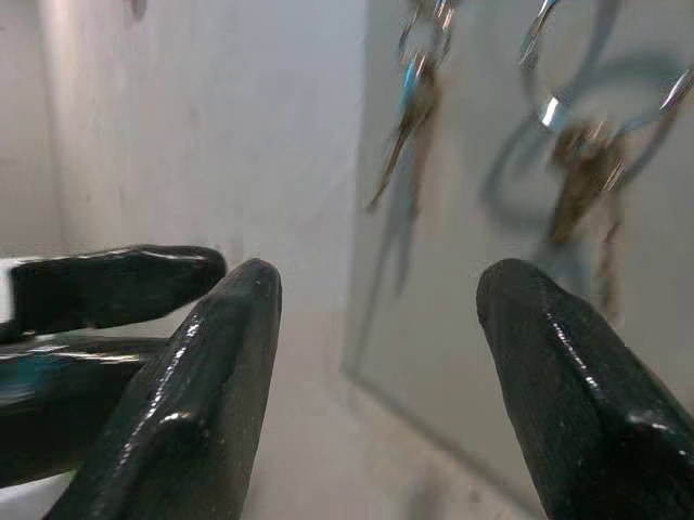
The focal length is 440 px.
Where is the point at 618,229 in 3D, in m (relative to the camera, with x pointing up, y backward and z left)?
(0.007, -0.116, -0.072)

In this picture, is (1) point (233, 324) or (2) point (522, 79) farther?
(2) point (522, 79)

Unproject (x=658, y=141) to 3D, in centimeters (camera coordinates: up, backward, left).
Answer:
(2.8, -10.8, -7.7)

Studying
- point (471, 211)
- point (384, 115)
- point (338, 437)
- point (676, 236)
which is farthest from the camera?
point (338, 437)

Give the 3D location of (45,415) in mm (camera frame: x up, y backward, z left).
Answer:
(-35, -94, 65)

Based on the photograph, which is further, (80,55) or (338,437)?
(80,55)

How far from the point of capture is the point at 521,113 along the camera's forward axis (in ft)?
0.448

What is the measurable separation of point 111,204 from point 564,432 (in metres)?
0.876

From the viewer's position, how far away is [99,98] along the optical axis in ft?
2.520

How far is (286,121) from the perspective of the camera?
0.869 feet

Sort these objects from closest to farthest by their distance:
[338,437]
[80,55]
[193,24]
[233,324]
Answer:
[233,324] → [338,437] → [193,24] → [80,55]

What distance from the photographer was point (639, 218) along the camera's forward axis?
112mm

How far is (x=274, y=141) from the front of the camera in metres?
0.281

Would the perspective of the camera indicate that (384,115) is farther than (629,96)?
Yes

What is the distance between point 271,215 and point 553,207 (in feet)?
0.655

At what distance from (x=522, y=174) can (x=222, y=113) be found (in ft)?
0.902

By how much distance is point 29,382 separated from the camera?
94mm

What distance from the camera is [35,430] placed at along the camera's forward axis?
9.4 centimetres

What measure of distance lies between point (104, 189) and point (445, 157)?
2.704 feet

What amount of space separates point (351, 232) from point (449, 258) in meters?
0.066

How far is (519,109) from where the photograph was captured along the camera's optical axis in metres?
0.137

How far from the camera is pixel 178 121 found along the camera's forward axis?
1.461 ft

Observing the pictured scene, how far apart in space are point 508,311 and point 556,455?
0.028 m
